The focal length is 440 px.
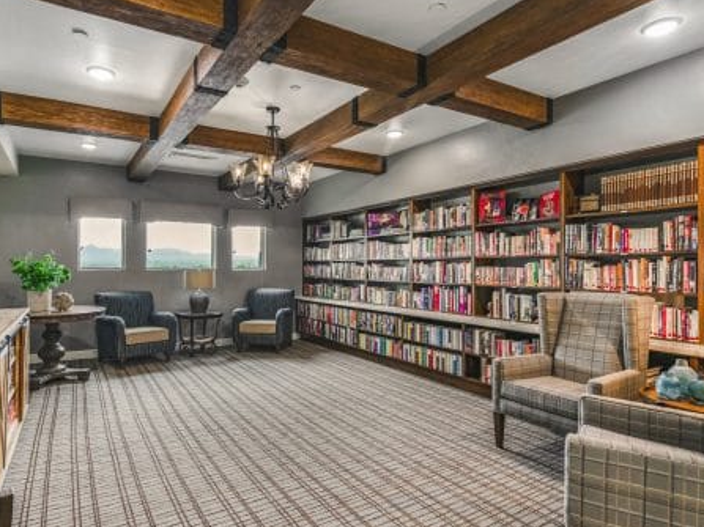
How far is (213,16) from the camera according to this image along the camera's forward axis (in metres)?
2.16

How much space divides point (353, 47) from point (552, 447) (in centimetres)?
289

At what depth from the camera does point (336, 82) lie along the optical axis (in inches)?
135

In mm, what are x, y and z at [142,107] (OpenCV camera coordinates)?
(-1919, -1422, 3869)

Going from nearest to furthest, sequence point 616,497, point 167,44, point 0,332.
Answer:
point 616,497 → point 0,332 → point 167,44

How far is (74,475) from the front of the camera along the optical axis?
2.43m

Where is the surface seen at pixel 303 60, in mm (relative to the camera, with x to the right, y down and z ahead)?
(-300, -1206, 2600)

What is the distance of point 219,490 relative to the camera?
236 cm

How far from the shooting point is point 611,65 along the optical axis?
128 inches

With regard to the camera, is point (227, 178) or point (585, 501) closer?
point (585, 501)

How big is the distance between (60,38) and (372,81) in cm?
197

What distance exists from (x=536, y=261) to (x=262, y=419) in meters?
2.84

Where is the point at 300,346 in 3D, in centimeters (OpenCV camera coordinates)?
(-81, 126, 664)

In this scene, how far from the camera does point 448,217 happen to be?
4.98 meters

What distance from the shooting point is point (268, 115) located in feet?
13.6

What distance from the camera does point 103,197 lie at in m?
5.72

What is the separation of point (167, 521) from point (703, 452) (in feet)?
7.81

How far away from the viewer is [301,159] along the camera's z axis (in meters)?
4.93

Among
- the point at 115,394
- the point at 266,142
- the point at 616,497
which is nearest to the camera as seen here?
the point at 616,497

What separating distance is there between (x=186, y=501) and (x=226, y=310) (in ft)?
15.2

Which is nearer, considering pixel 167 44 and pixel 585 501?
pixel 585 501

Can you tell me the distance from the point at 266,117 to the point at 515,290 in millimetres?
2990

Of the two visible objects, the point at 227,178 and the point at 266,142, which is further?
the point at 227,178
